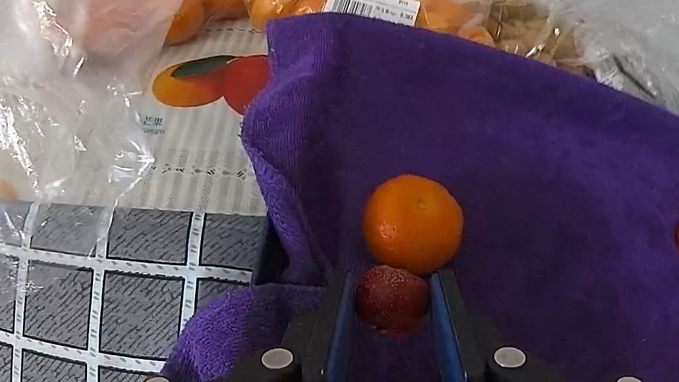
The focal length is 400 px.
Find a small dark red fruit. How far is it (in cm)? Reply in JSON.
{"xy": [391, 299], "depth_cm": 11.7}
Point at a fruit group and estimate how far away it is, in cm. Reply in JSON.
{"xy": [414, 222], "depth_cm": 14.8}
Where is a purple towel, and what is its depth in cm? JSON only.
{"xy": [573, 181], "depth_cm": 21.6}
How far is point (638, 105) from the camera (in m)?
0.231
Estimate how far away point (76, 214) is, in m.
0.135
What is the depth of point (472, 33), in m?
0.243
